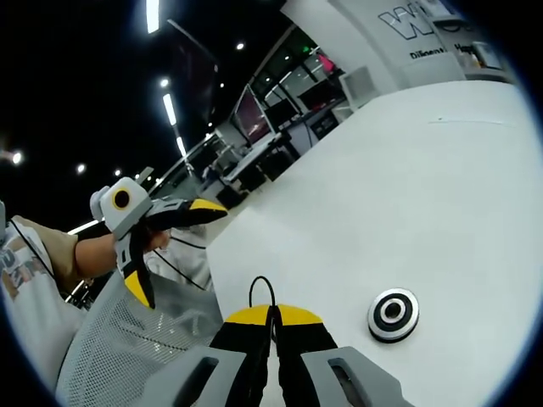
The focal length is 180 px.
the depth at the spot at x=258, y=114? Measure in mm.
618
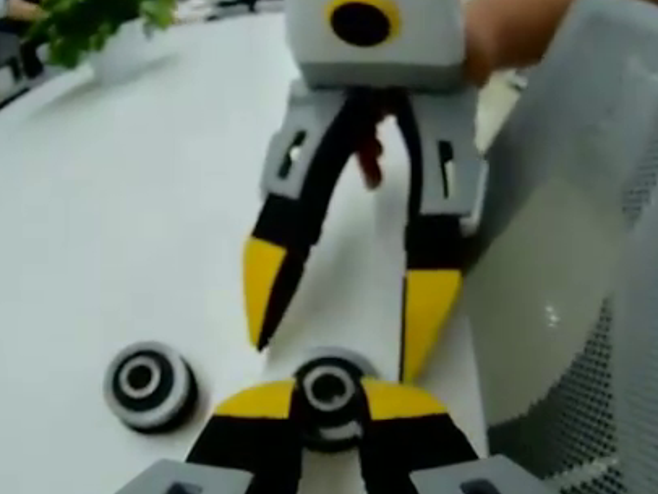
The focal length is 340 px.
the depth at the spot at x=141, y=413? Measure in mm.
115
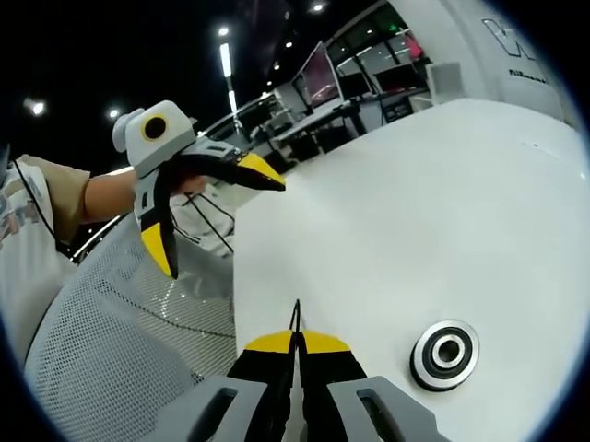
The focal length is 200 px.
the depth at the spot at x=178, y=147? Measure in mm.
168
